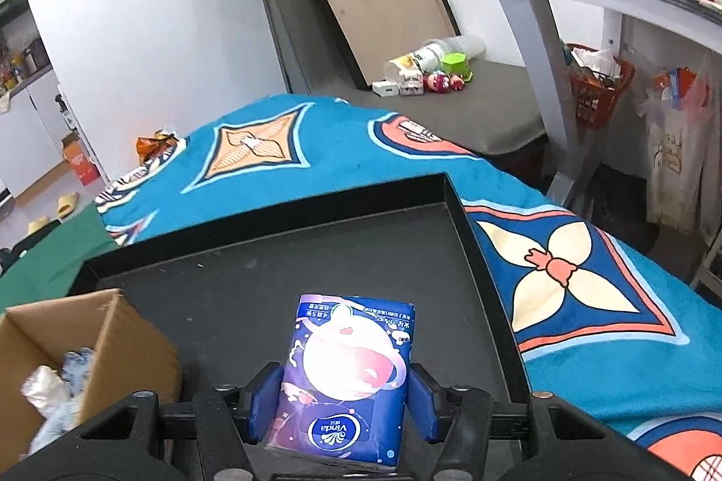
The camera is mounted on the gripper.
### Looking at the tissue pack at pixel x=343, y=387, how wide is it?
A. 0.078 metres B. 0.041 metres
B

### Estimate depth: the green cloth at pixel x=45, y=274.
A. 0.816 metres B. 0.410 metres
B

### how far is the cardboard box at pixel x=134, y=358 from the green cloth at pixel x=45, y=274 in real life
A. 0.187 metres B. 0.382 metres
B

